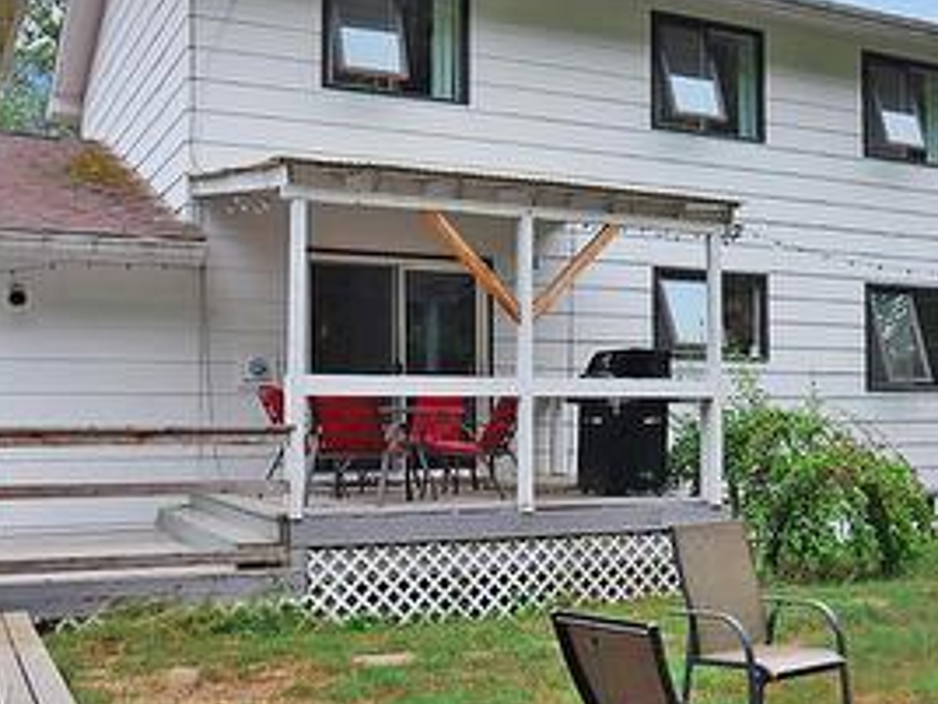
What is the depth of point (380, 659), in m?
8.000
